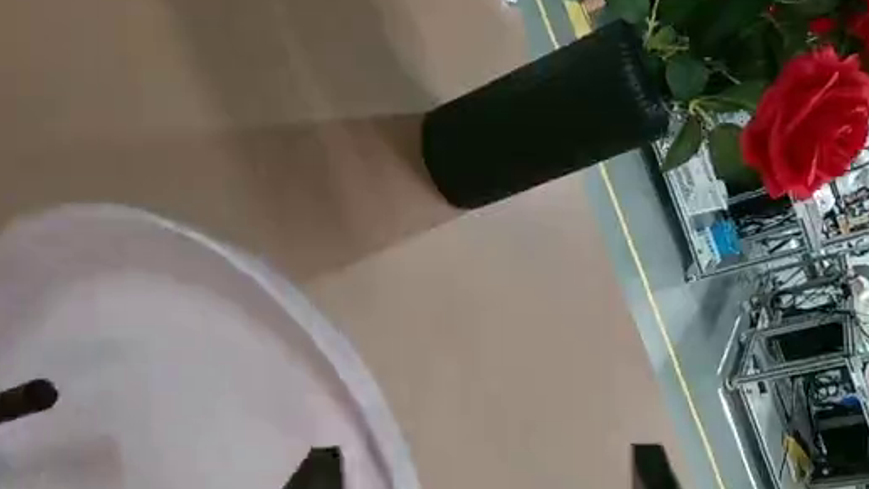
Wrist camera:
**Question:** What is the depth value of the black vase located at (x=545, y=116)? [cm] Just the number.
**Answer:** 49.6

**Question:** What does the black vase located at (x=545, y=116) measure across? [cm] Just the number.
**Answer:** 9.2

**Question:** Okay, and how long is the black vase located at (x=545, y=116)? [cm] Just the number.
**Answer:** 20.6

